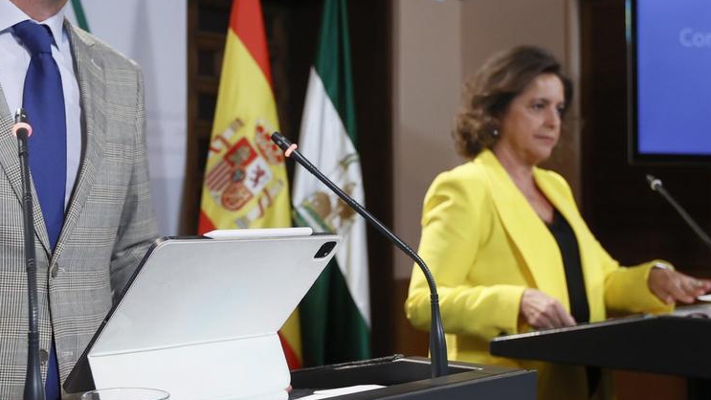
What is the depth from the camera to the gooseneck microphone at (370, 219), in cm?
136.4
